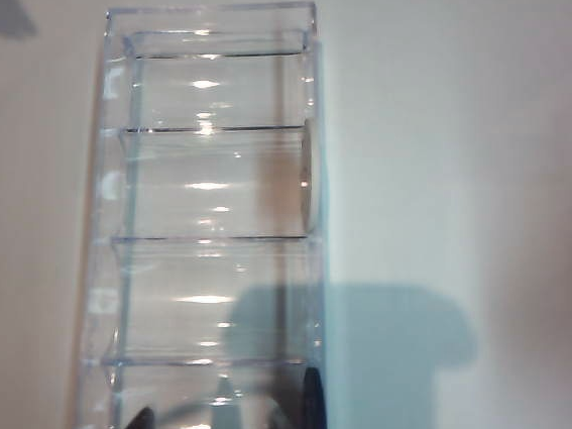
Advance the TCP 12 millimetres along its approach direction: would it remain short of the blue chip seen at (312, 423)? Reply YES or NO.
YES

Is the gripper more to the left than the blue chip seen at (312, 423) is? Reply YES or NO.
YES

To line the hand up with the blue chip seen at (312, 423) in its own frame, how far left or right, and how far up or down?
right by 25 millimetres / down by 40 millimetres

